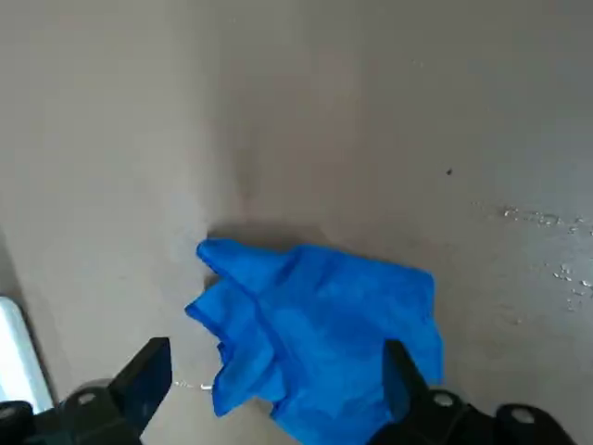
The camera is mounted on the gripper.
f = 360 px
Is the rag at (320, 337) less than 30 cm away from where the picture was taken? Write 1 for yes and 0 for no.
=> 1
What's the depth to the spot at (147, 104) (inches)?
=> 8.3
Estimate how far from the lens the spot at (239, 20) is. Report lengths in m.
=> 0.199
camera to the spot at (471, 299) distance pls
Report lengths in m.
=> 0.238
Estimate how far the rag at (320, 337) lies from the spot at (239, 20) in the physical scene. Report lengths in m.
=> 0.186
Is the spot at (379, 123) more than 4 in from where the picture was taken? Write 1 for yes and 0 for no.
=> 1
